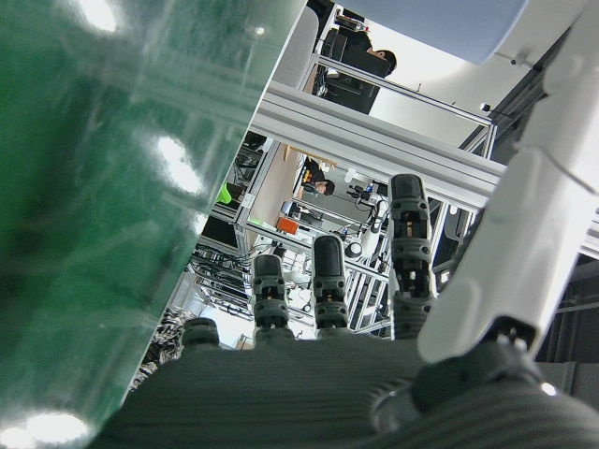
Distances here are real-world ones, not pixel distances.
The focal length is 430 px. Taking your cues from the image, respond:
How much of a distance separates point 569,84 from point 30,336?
0.145 m

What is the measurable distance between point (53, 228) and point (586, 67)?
0.125 meters

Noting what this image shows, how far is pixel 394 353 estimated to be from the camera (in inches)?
3.89

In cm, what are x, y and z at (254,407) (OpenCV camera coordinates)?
(-0.9, 3.5, 8.5)

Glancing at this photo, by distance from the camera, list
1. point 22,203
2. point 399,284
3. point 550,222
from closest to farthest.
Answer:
point 550,222 < point 22,203 < point 399,284

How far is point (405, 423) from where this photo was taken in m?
0.075

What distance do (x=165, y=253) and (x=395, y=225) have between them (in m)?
0.113

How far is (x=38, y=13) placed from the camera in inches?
3.14

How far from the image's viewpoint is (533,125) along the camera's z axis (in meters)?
0.078

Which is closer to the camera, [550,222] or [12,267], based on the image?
[550,222]

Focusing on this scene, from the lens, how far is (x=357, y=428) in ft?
0.259

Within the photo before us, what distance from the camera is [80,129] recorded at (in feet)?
0.351

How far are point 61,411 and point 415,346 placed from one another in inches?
5.52

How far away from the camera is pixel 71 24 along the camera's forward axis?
0.292 feet

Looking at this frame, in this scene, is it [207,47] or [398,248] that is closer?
[207,47]

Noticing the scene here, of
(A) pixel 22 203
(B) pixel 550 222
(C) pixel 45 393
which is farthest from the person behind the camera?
(C) pixel 45 393

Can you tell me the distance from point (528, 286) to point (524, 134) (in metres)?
0.029

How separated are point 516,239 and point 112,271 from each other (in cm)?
14.0

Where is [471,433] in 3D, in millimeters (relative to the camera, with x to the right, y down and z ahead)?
(26, 32, 66)

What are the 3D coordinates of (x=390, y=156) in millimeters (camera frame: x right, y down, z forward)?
(107, -85, 518)

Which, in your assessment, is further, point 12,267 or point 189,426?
point 12,267

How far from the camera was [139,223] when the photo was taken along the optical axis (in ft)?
0.551

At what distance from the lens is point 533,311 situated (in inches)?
2.71
